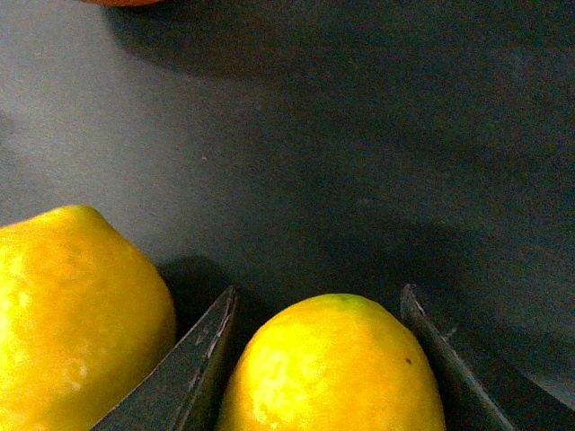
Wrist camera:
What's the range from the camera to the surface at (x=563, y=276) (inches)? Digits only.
4.4
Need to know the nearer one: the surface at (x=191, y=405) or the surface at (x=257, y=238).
surface at (x=191, y=405)
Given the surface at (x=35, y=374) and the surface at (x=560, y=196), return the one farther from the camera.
surface at (x=560, y=196)
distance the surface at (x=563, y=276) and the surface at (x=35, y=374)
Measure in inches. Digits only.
5.6
